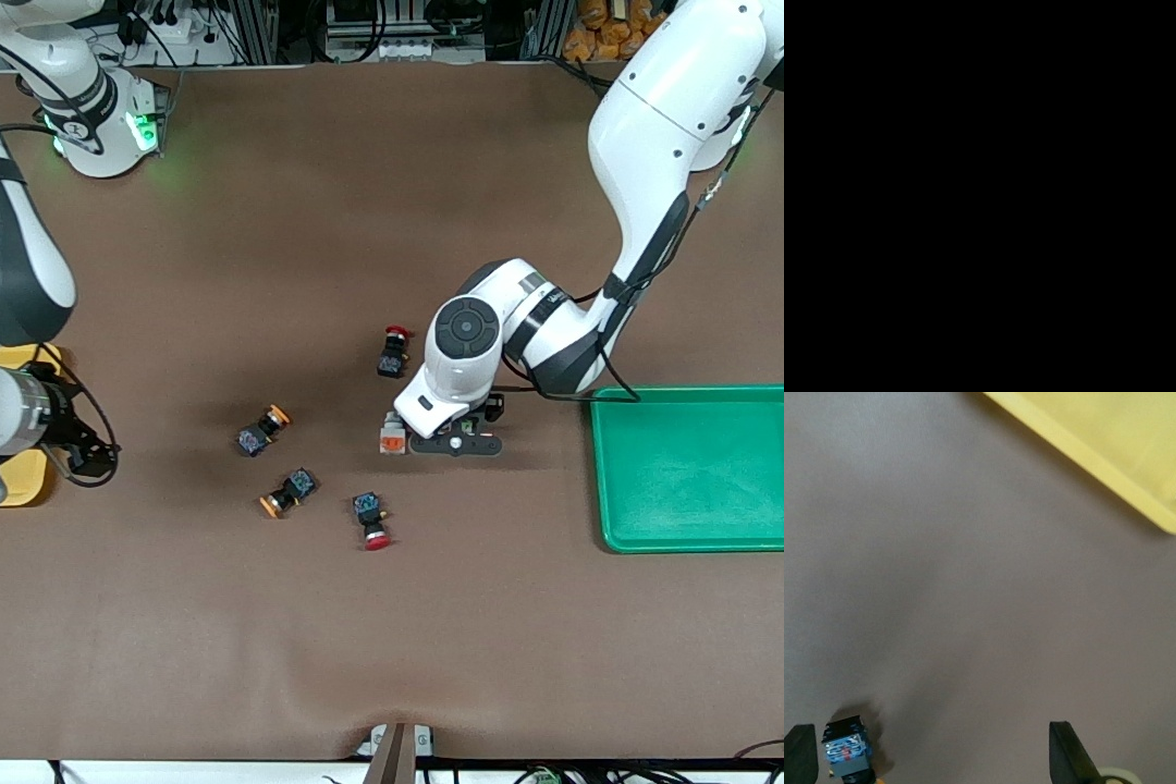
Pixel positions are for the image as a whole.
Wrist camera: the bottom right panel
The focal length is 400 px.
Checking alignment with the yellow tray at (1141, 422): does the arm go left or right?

right

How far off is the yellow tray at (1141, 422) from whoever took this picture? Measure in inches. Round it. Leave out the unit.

13

